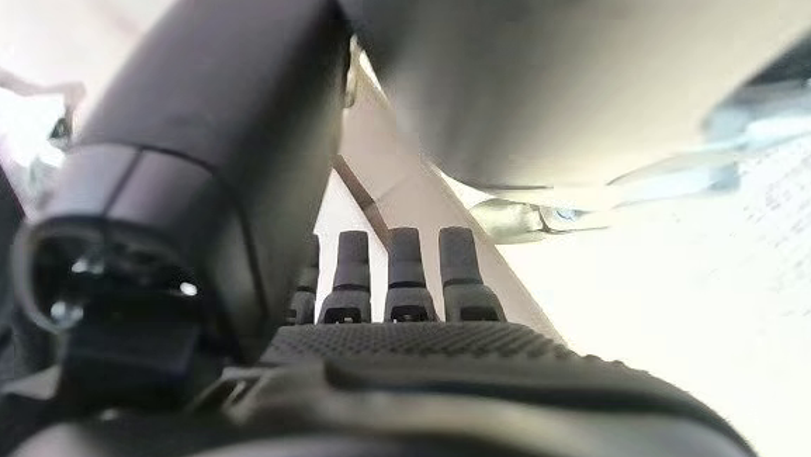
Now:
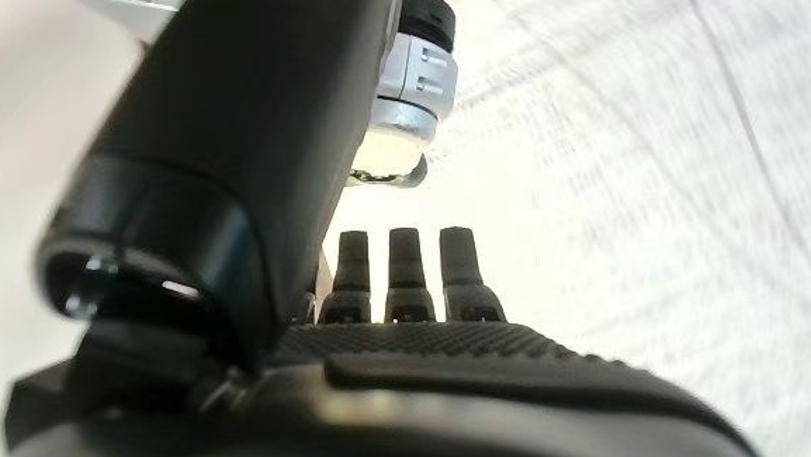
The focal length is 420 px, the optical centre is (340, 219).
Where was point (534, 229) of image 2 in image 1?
[765, 230]
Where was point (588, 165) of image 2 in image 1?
[803, 141]
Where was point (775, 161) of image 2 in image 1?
out of view
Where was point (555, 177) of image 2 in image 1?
[768, 166]
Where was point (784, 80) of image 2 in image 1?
out of view
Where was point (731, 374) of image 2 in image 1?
out of view
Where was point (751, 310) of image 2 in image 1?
out of view
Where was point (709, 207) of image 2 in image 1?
out of view
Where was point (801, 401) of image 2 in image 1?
out of view
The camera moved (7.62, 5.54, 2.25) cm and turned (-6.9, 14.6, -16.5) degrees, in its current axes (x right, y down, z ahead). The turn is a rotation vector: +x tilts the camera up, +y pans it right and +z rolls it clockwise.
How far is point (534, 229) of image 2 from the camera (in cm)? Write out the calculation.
Match in image 1: (765, 230)
Lens distortion: small
Corrected for the turn = (765, 230) rotated by (6.9, -14.6, 16.5) degrees = (579, 267)
Parallax in x = 579 − 534 = 45 px
Pixels from centre = 579 − 340 = 239 px
Depth = (focal length × move right − pixels from centre × move ahead) ÷ parallax = (420 × 7.62 − 239 × 2.25) ÷ 45 = (3200.4 − 537.75) ÷ 45 = 2662.65 ÷ 45 = 59.2 cm
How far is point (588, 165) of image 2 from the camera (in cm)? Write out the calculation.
Match in image 1: (803, 141)
Lens distortion: small
Corrected for the turn = (803, 141) rotated by (6.9, -14.6, 16.5) degrees = (627, 206)
Parallax in y = 206 − 165 = 41 px
Pixels from centre = 206 − 219 = -13 px
Depth = (focal length × move down − pixels from centre × move ahead) ÷ parallax = (420 × 5.54 − (-13) × 2.25) ÷ 41 = (2326.8 − (-29.25)) ÷ 41 = 2356.05 ÷ 41 = 57.5 cm
